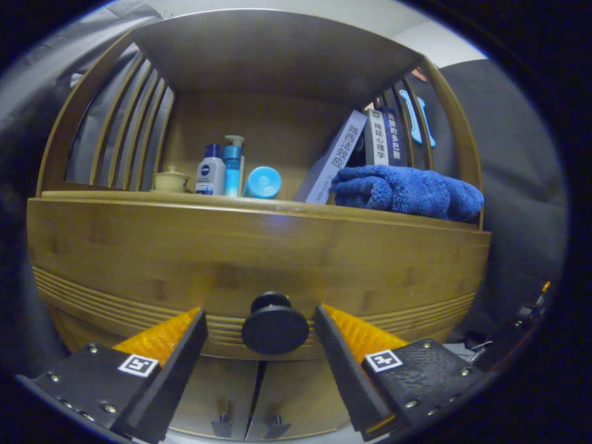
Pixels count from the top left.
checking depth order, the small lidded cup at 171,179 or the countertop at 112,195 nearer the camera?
the countertop

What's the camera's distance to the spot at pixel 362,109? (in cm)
53.1 cm

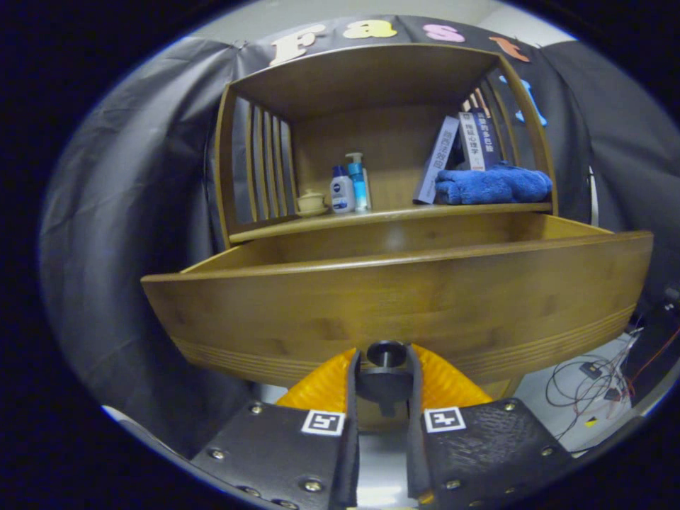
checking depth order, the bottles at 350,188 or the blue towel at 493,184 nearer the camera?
the blue towel

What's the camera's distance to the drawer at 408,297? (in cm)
12.9 cm

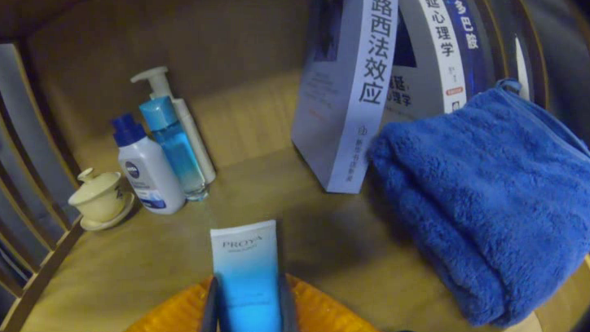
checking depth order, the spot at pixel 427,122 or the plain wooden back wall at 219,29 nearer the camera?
the spot at pixel 427,122

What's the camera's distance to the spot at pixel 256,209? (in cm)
25.6 cm

